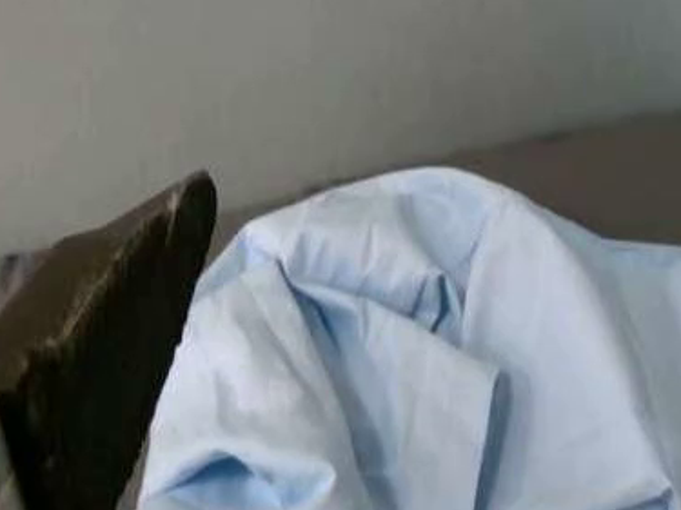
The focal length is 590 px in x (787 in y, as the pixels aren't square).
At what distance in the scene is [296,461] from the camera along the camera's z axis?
1.150 ft

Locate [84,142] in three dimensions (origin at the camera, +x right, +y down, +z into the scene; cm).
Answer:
(-28.6, -9.7, 69.9)

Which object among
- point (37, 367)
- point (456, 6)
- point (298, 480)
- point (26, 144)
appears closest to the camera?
point (37, 367)

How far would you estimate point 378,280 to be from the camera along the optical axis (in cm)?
44.5

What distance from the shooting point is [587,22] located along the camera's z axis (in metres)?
0.50

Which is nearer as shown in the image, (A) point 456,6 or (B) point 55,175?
(A) point 456,6

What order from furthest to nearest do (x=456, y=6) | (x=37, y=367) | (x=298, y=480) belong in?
1. (x=456, y=6)
2. (x=298, y=480)
3. (x=37, y=367)

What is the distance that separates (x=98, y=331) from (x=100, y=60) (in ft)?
1.96

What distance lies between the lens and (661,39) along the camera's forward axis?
1.623 feet

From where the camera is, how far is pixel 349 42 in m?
0.56

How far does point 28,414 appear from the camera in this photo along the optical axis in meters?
0.08

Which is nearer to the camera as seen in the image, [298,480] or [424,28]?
[298,480]

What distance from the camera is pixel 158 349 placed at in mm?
104

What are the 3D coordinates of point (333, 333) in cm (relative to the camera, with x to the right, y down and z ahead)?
(-0.4, 4.2, 44.7)

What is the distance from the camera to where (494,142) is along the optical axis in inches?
23.67

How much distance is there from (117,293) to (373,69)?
1.648 ft

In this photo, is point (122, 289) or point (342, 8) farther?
point (342, 8)

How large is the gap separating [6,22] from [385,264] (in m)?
0.44

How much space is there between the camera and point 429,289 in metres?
0.43

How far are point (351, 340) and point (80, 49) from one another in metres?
0.38

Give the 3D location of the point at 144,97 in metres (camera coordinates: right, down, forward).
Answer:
(-0.204, -0.126, 0.643)

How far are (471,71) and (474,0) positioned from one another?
0.06 metres

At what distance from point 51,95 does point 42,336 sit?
25.90 inches
